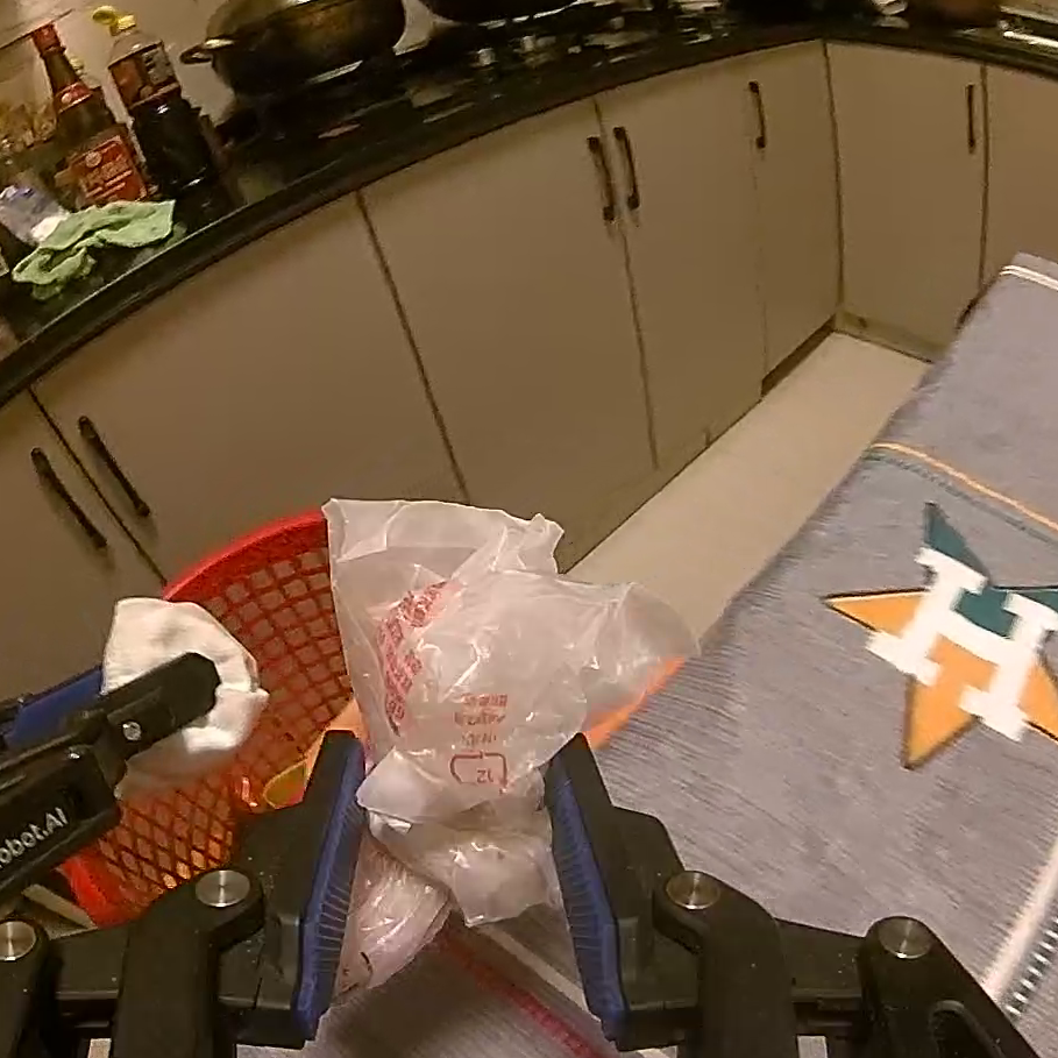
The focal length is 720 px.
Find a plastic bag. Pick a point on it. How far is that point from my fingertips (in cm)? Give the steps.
Where the fingertips would meet: pixel (453, 762), depth ≈ 12.9 cm
Plastic bag: pixel (476, 658), depth ≈ 10.8 cm
Forward = object depth - fingertip depth = 10.8 - 12.9 = -2.1 cm
Right of the fingertips ≈ 0.3 cm
Down from the fingertips ≈ -2.3 cm
Straight-line distance = √(forward² + right² + down²) = √((-2.1)² + 0.3² + (-2.3)²) = 3.1 cm
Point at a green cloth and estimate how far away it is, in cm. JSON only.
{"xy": [63, 258], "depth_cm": 62.2}
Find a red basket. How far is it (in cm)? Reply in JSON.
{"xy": [270, 584], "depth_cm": 33.1}
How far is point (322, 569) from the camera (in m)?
0.33
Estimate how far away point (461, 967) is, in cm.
16.9
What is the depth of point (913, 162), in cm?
105.2
